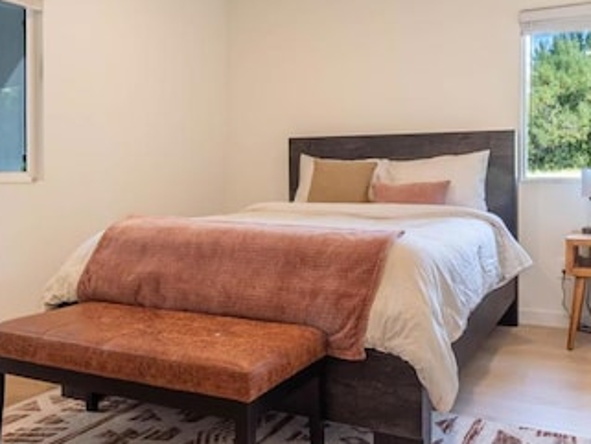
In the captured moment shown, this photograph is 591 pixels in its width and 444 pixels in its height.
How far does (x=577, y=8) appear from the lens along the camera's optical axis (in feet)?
11.7

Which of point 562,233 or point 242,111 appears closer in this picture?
point 562,233

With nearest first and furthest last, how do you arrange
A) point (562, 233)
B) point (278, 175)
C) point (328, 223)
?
point (328, 223), point (562, 233), point (278, 175)

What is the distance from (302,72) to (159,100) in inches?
43.3

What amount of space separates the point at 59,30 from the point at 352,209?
191 cm

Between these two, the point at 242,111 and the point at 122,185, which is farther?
the point at 242,111

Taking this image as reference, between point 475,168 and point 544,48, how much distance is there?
0.92 meters

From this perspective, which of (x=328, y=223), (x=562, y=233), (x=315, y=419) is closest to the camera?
(x=315, y=419)

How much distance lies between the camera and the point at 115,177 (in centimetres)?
375

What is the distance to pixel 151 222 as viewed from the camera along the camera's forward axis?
2491 millimetres

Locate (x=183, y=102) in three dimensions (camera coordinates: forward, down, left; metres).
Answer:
(4.30, -0.87, 0.81)

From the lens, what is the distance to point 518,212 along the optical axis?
3799 millimetres

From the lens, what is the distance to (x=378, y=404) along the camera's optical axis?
1928 mm

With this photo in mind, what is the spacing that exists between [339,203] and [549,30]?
5.57ft

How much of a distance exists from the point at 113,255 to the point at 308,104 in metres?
2.44

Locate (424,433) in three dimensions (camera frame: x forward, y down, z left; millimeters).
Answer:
(1891, 642, -393)

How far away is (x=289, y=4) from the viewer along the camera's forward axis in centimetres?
446

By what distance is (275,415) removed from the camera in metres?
2.40

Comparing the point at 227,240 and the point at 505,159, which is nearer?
the point at 227,240

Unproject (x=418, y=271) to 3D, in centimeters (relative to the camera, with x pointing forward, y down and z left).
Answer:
(195, 16, -40)

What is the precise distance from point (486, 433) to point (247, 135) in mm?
3098

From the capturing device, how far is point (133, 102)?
3.85 m

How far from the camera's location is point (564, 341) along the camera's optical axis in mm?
3450
